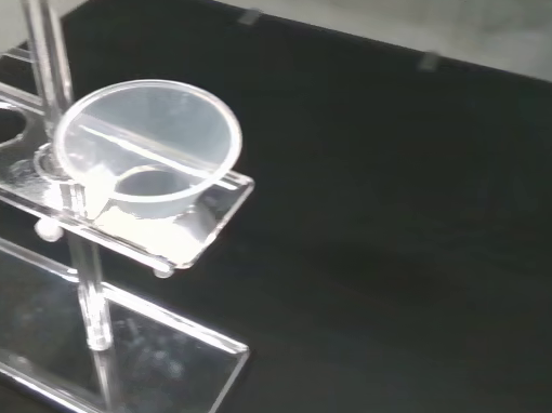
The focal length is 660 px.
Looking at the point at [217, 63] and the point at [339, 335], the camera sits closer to the point at [339, 335].
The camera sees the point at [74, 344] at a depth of 48 cm.
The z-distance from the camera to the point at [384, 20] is 105 cm.
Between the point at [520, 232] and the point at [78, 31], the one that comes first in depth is the point at [520, 232].
